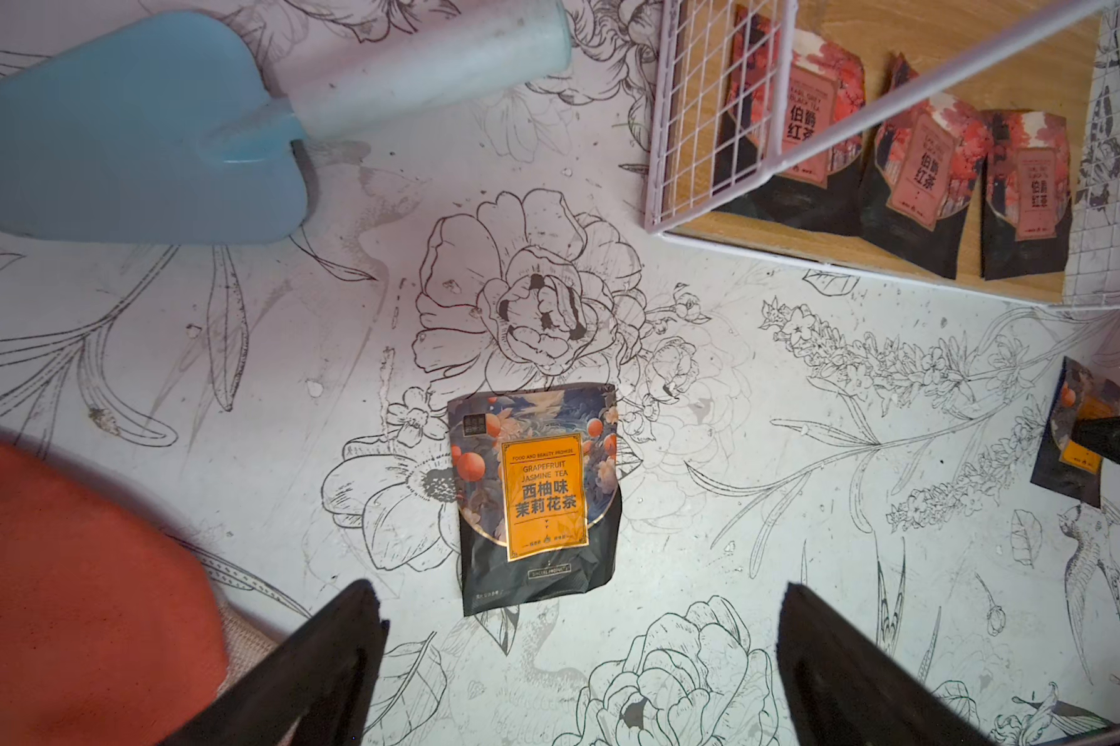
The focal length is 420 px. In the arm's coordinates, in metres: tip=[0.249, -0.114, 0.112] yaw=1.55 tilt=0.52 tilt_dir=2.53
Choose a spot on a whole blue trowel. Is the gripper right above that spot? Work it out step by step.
Whole blue trowel: at (148, 136)
Going straight down, the gripper lands at: (516, 481)
Gap right in the image ~ -0.125 m
Gap up in the image ~ 0.123 m
Image right, in the arm's axes = (cos(yaw), sin(yaw)) = (cos(1.55), sin(1.55)) = (0.021, 1.000)
Image up, in the arm's axes = (-sin(yaw), cos(yaw)) = (-1.000, 0.021)
Move = gap right * image right + gap up * image up = -0.125 * (0.021, 1.000) + 0.123 * (-1.000, 0.021) = (-0.126, -0.122) m
Target = tip + move = (0.249, -0.114) + (-0.126, -0.122) = (0.123, -0.236) m
Length of the move = sqrt((-0.126)**2 + (-0.122)**2) = 0.175 m
Lined up (within 0.02 m)? 0.175 >= 0.02, so no
